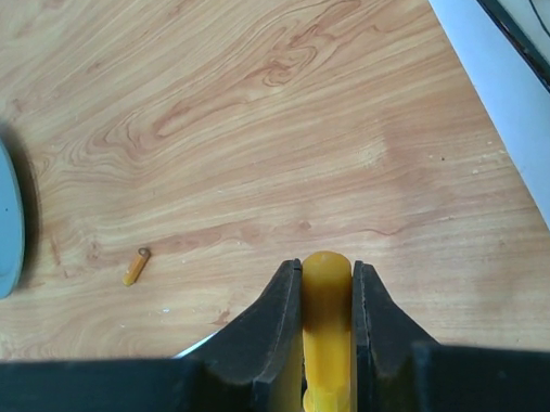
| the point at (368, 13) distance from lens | 0.251 m |
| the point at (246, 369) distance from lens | 0.069 m |
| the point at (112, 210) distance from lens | 0.454 m |
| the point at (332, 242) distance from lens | 0.280 m |
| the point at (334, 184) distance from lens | 0.276 m |
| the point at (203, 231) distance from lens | 0.364 m |
